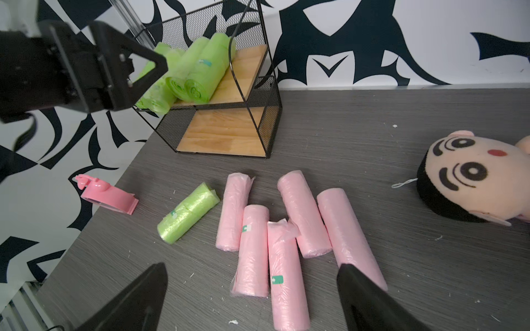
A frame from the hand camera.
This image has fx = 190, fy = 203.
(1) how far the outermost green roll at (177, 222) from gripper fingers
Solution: 13.2 in.
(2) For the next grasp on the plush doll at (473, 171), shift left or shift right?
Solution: Right.
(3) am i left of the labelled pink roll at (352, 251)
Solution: Yes.
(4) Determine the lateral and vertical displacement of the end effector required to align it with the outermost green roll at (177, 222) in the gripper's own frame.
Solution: Left: 6.4 in; down: 7.0 in.
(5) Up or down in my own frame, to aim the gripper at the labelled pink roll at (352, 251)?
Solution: Down.
